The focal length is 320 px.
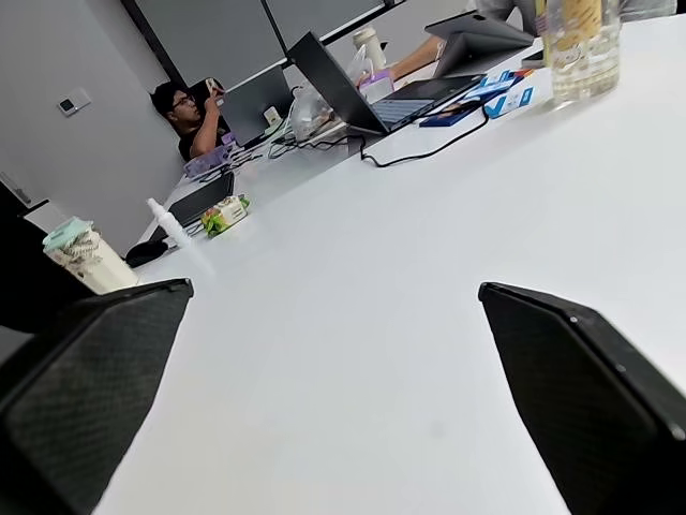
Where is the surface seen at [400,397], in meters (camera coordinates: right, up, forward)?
(0.038, -0.083, 0.221)

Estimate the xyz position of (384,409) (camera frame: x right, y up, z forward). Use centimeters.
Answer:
(2.7, -9.0, 21.9)

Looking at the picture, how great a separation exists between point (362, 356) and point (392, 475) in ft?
0.299

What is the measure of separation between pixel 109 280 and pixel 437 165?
0.581 m

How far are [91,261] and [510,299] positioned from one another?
0.658 m

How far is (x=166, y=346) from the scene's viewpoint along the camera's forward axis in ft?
0.278

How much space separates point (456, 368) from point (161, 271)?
610 millimetres

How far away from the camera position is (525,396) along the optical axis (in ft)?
0.251

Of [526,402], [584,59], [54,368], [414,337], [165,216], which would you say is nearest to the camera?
[54,368]

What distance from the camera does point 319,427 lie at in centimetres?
23.1

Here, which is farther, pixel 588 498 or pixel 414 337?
pixel 414 337

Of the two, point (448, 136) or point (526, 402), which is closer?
point (526, 402)

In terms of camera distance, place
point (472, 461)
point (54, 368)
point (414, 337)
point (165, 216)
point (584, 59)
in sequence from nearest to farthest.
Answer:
point (54, 368), point (472, 461), point (414, 337), point (584, 59), point (165, 216)

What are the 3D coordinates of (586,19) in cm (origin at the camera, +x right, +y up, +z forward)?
(29.0, 30.5, 38.1)

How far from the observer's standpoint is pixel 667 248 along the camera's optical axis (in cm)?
21.8

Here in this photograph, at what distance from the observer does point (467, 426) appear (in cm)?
18.9

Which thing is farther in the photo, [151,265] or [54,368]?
[151,265]

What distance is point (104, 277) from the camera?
1.854 ft

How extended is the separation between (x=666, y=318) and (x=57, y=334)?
0.270 meters

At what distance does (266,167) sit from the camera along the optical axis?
3.088 ft

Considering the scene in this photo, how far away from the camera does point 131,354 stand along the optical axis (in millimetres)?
70

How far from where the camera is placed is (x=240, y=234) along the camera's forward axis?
61.3 centimetres

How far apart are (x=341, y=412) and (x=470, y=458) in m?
0.090
